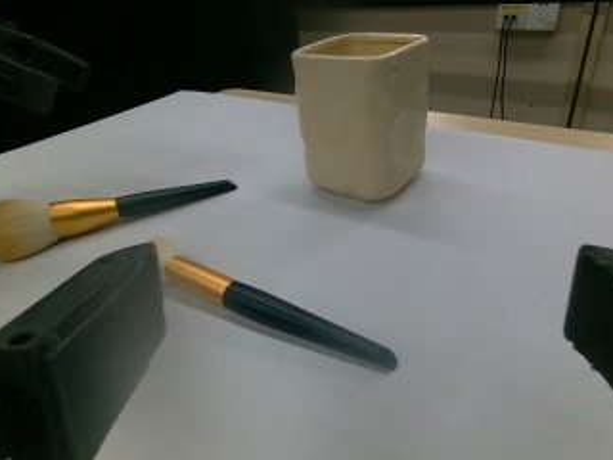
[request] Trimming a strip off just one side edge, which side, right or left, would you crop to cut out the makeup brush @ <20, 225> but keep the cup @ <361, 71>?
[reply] left
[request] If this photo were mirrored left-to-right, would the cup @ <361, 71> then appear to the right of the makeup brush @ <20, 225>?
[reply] no
